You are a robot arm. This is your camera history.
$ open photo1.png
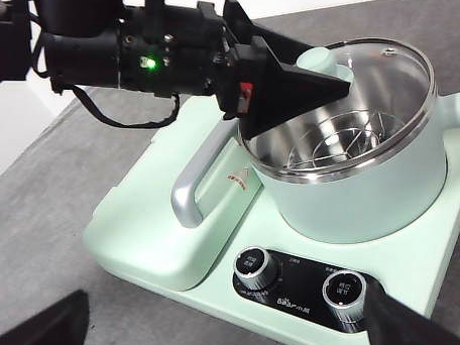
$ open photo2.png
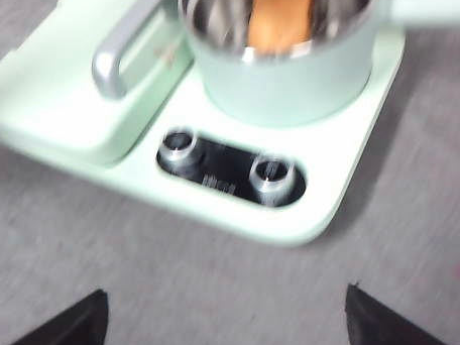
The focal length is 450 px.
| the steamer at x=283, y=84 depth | 344 mm |
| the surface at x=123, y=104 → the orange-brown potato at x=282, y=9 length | 152 mm |
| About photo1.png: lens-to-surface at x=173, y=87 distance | 321 mm |
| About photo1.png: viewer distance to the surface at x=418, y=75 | 346 mm |
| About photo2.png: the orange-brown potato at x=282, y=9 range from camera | 353 mm |
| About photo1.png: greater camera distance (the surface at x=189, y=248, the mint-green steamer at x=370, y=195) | The surface at x=189, y=248 |
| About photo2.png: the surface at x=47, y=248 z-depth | 429 mm |
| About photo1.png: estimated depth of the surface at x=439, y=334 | 93 mm |
